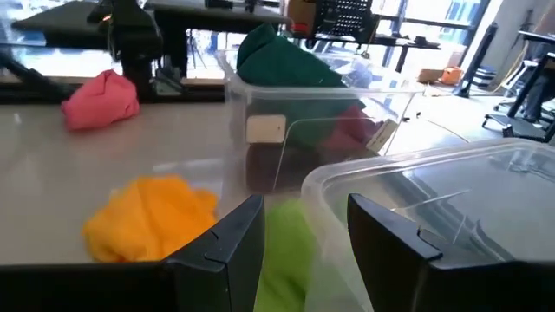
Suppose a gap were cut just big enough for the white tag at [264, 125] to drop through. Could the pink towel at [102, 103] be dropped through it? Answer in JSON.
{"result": "no"}

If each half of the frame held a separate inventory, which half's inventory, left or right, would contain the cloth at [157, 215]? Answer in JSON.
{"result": "left"}

